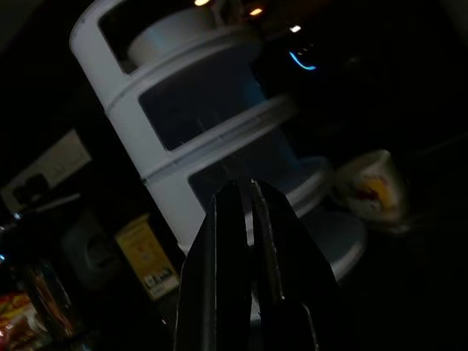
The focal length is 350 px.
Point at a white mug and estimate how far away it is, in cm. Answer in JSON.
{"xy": [370, 187], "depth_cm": 45.3}
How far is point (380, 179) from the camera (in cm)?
45.0
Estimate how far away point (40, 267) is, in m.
0.565
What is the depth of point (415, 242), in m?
0.390
